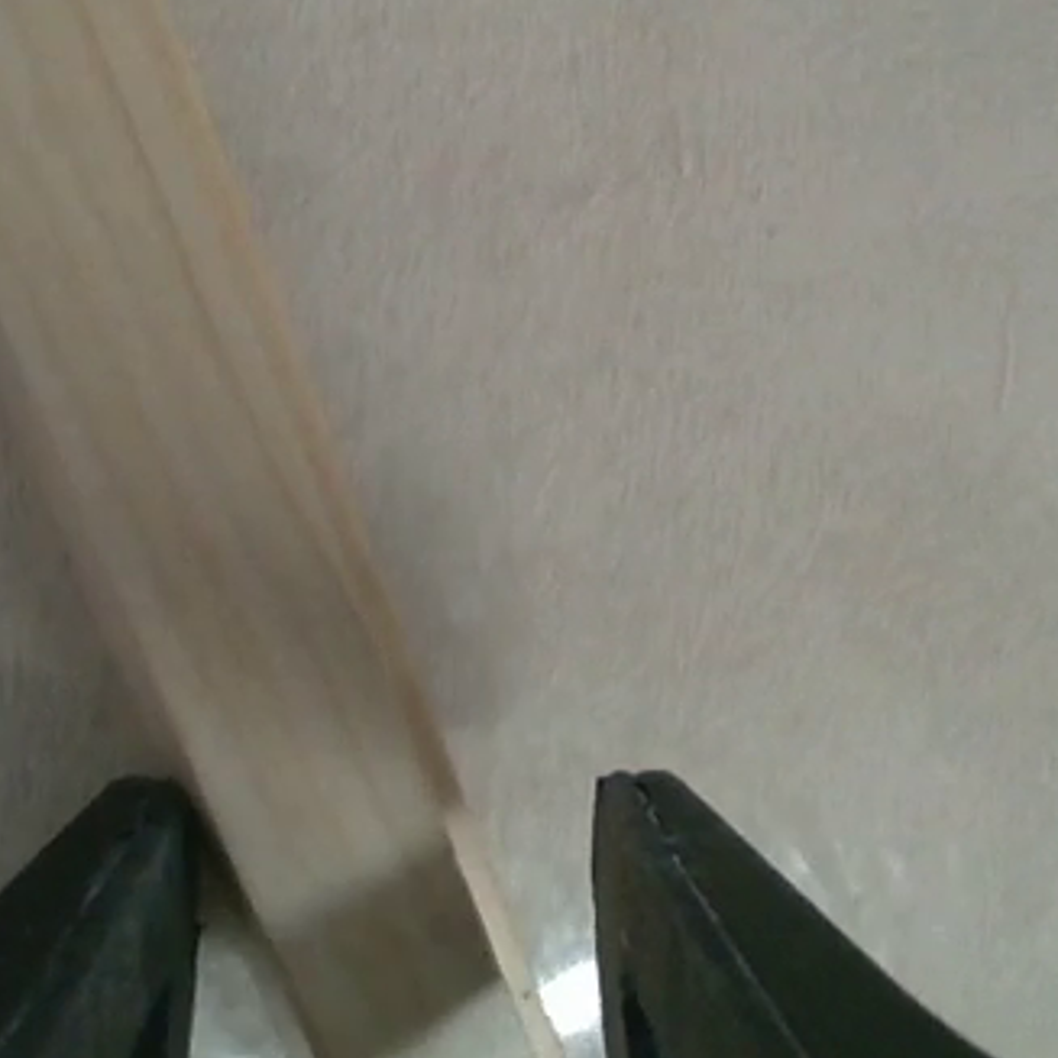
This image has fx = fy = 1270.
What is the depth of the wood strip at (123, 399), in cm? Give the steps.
Physical span ≈ 1.9 cm
Endpoints: (29, 435), (286, 338)
Span in pixels = √((286 − 29)² + (435 − 338)²) = 275 px
Distance from the camera = focal length × physical span ÷ span in pixels = 1270 × 1.9 ÷ 275 = 8.8 cm
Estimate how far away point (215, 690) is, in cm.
8.7
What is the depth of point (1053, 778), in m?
0.140
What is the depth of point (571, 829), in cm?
11.4
